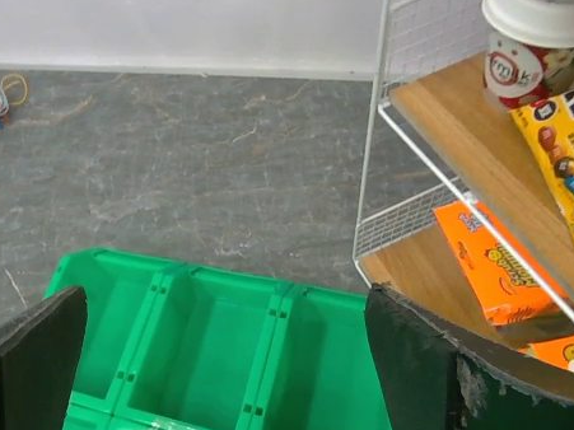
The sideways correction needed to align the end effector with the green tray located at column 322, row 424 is 9.1 centimeters right.
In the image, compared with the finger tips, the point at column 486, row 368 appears lower.
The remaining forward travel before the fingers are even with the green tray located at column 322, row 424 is 8.1 centimeters.
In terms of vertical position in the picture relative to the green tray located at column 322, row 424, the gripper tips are further up.
